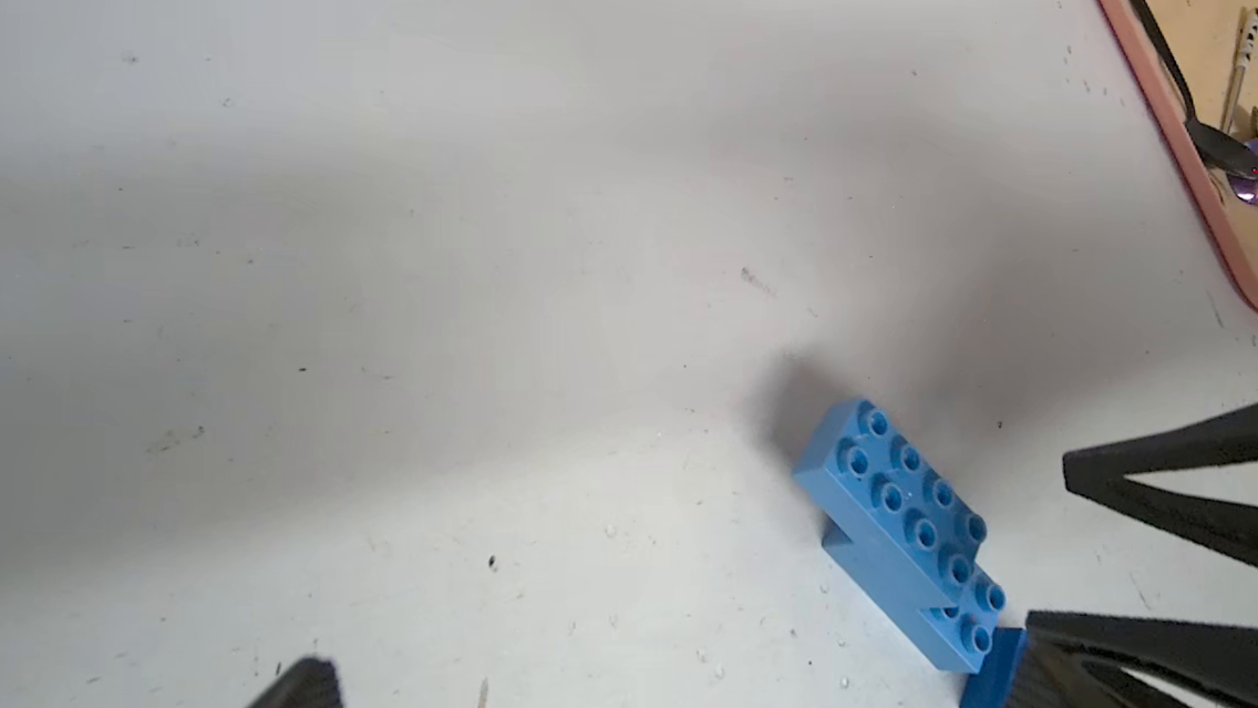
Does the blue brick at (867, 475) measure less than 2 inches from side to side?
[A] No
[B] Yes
B
